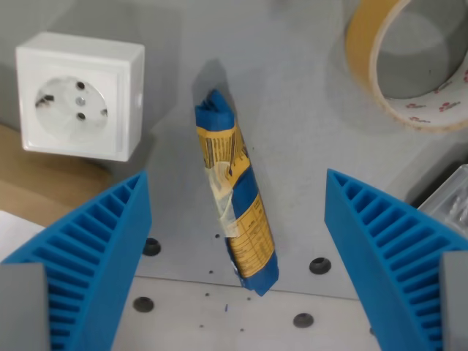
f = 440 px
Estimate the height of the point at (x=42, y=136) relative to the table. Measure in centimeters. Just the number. 4.4
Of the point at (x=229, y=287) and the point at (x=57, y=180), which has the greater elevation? point at (x=57, y=180)
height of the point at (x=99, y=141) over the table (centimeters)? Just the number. 4.6
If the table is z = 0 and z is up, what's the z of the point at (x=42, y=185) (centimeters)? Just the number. 4.7
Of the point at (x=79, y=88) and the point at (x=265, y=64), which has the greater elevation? point at (x=79, y=88)
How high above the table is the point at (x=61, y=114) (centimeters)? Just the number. 3.4
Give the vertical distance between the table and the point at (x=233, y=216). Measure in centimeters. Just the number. 3.6
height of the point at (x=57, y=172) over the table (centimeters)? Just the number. 2.9
